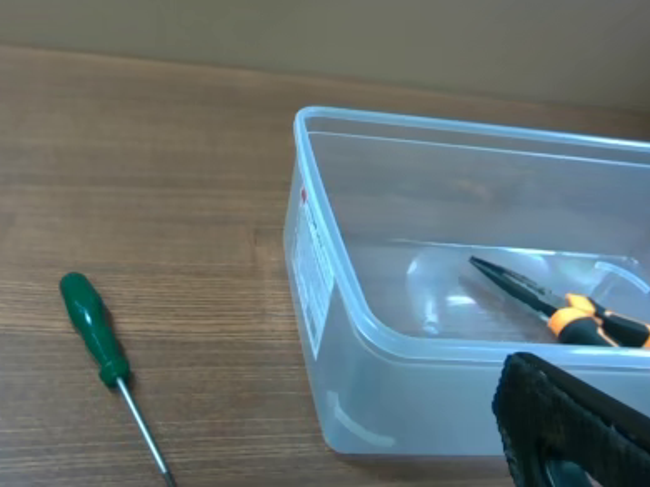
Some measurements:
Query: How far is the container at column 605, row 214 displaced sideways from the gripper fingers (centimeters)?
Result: right 26.7 cm
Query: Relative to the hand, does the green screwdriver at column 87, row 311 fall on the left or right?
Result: left
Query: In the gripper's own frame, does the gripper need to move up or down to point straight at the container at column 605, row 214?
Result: down
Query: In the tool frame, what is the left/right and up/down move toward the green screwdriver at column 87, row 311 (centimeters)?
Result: left 8.5 cm and down 11.2 cm
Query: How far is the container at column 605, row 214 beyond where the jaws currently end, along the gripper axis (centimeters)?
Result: 28.1 cm
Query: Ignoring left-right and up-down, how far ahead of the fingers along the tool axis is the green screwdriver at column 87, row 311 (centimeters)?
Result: 15.8 cm
